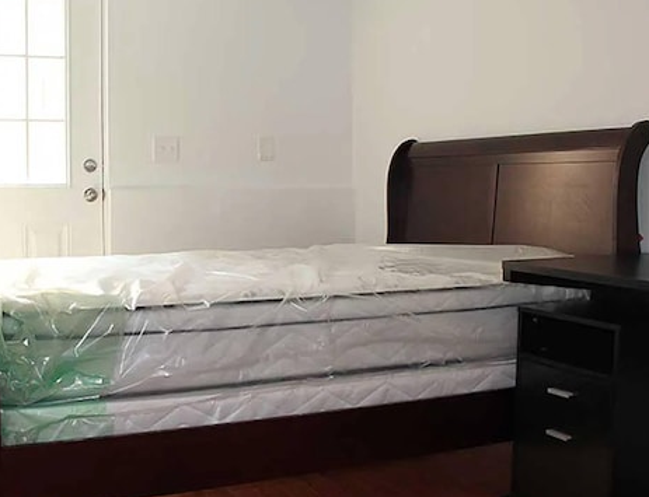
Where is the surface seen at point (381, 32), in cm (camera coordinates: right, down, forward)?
(27, -102, 438)

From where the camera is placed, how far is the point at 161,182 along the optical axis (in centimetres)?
434

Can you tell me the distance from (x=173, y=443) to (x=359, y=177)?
105 inches

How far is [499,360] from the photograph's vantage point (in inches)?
105

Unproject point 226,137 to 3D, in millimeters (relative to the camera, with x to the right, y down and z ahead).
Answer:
(-477, -539, 4463)

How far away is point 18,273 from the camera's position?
2774 mm

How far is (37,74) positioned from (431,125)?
1.79 m

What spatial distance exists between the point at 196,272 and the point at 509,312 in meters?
0.91

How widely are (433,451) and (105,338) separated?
0.95m

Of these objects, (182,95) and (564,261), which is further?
(182,95)

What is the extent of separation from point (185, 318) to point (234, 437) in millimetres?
320

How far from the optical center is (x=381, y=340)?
248 cm

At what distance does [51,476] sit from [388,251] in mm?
1568

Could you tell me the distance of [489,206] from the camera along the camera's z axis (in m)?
3.48

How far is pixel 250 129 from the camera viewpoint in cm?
451

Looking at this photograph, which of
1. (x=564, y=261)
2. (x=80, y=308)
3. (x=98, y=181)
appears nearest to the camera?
(x=80, y=308)

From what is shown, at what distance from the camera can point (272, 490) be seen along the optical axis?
290 centimetres

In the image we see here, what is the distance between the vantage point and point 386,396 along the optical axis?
245cm

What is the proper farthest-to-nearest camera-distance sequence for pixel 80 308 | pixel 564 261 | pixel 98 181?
pixel 98 181 → pixel 564 261 → pixel 80 308

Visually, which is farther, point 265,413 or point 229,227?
point 229,227

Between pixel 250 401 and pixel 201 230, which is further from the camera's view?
pixel 201 230

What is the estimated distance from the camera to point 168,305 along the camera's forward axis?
221 cm

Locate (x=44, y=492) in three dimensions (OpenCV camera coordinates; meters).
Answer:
(-0.64, 0.56, 2.07)
